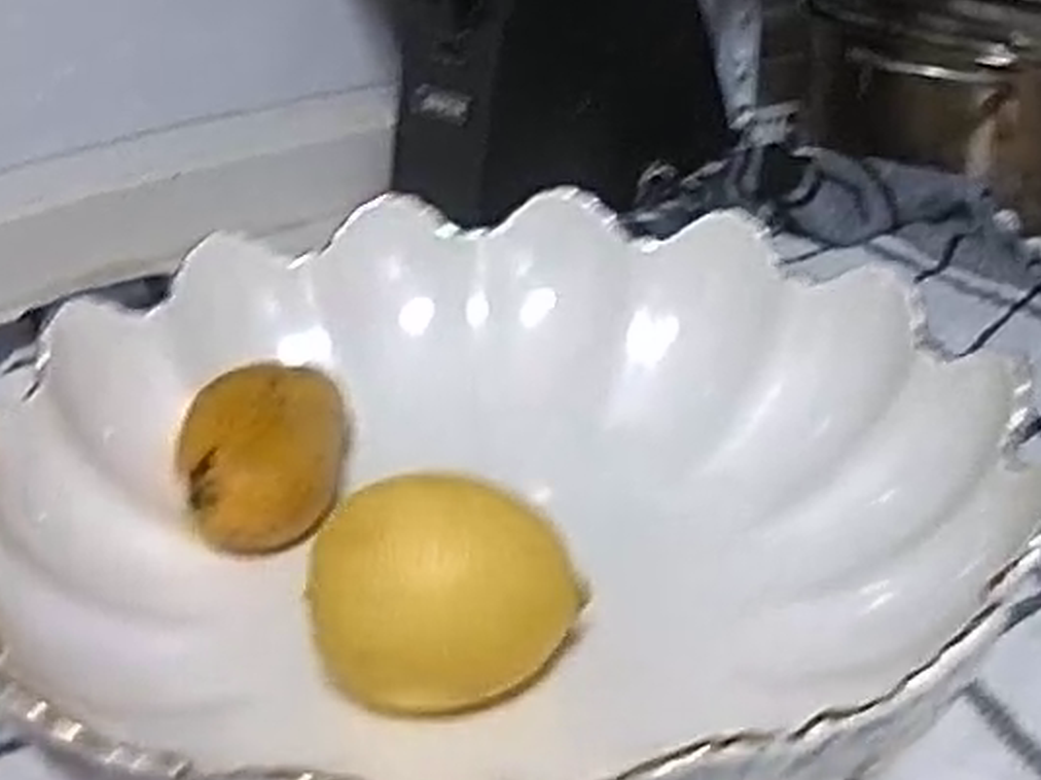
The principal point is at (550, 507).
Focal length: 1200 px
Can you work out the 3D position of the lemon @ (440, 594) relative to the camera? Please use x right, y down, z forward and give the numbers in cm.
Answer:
(-2.8, 1.1, 25.8)
